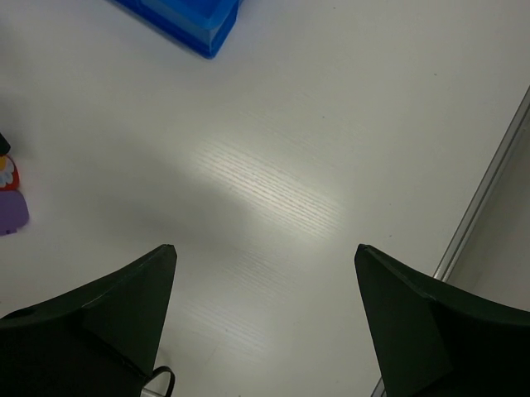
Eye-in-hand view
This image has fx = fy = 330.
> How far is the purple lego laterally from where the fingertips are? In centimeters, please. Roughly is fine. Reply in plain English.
Measured left/right from the fingertips, the purple lego sits 25 centimeters to the left.
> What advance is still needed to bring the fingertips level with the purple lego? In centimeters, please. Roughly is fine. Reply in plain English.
The remaining forward travel before the fingers are even with the purple lego is 13 centimeters.
